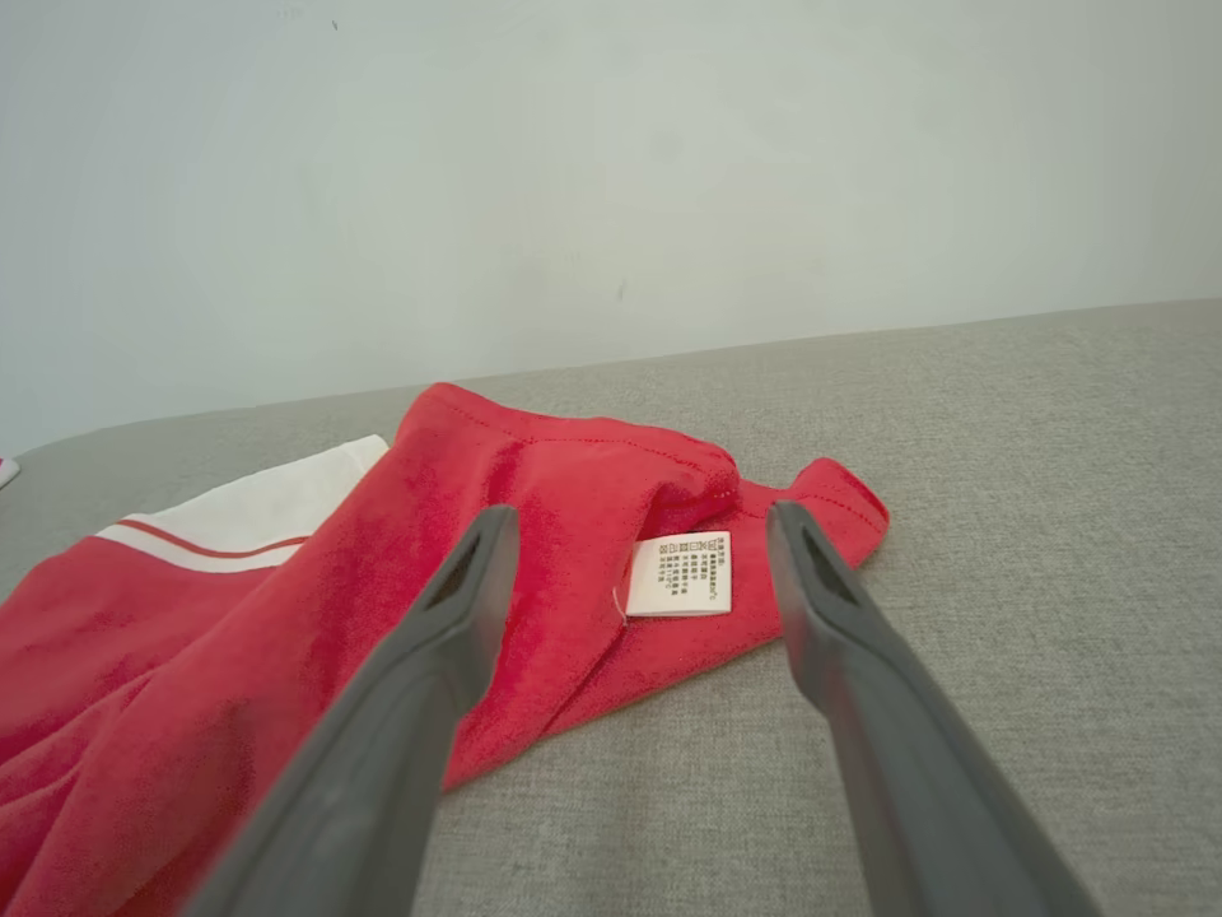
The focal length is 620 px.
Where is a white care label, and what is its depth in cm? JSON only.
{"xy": [682, 562], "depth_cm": 19.7}
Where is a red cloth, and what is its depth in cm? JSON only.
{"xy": [27, 736], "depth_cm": 17.4}
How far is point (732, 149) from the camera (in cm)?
50.8
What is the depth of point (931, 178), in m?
0.502
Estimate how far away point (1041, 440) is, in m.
0.255
